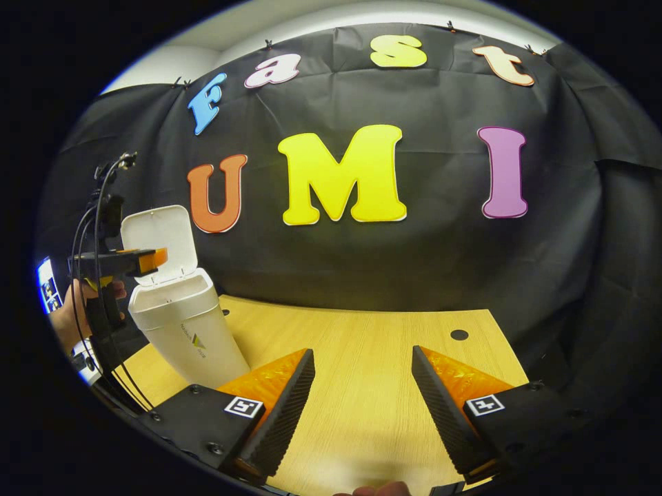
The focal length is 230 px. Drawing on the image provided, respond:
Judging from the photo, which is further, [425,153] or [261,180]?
[261,180]

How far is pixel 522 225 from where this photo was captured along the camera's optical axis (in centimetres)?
43.7

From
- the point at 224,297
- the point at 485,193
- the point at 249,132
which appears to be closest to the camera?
the point at 485,193

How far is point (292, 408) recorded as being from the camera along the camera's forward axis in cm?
8.2

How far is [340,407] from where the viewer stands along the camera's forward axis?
13.47 inches

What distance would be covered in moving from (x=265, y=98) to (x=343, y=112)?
0.31 metres

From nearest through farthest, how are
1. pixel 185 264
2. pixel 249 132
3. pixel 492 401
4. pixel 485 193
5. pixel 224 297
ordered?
pixel 492 401 < pixel 485 193 < pixel 185 264 < pixel 249 132 < pixel 224 297

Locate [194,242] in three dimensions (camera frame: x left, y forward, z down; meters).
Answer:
(0.552, 0.767, -0.031)

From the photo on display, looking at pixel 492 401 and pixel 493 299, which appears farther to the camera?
pixel 493 299

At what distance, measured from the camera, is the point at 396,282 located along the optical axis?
624mm

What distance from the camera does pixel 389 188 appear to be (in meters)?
0.52

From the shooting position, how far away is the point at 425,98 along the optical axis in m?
0.44

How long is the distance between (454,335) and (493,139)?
63.9 centimetres

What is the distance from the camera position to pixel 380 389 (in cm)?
38.0

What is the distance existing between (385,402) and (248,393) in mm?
408

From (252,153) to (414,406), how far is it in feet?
2.87

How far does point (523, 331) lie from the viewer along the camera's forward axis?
20.33 inches

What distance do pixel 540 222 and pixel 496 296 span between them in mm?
305

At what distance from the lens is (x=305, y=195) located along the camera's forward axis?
1.958ft

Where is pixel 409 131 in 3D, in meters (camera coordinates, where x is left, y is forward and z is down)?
(-0.190, 0.472, -0.348)

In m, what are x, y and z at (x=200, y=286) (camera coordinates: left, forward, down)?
(0.340, 0.488, 0.105)

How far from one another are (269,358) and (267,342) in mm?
75

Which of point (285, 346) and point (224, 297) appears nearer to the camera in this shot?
point (285, 346)
